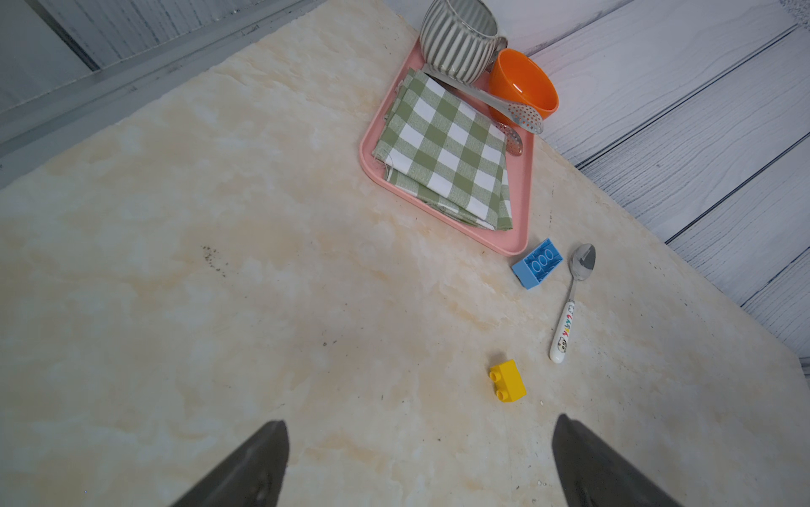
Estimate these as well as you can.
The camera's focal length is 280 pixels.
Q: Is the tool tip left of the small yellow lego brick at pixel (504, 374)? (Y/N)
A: Y
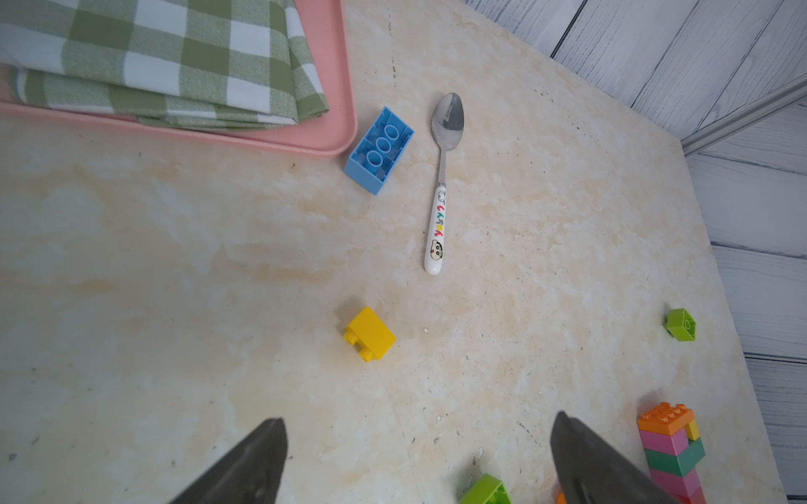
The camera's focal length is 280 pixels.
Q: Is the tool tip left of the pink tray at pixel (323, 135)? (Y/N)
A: N
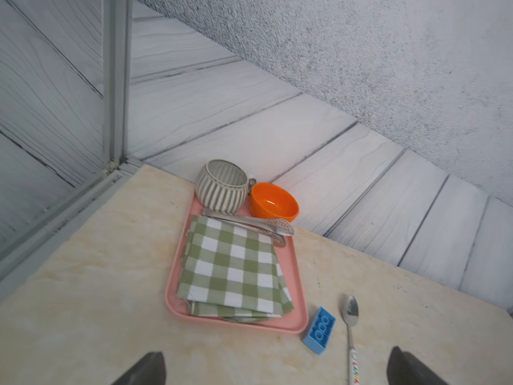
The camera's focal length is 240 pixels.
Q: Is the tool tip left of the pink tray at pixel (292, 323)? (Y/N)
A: Y
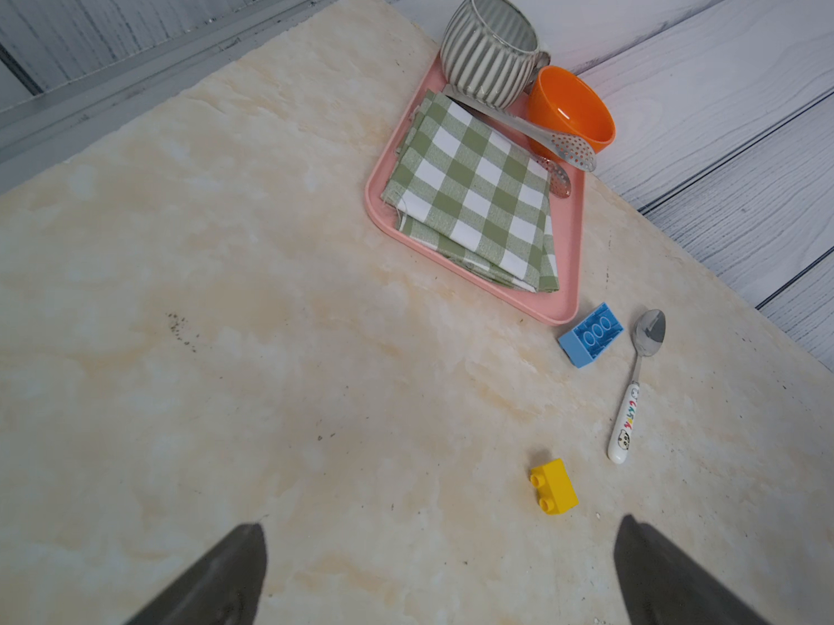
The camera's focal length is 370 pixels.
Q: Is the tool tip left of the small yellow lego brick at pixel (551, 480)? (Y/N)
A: Y
